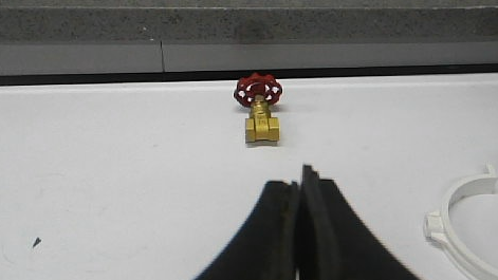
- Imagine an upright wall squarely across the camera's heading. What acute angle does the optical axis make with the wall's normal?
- 40°.
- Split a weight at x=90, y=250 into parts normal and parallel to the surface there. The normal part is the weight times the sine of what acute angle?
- 90°.
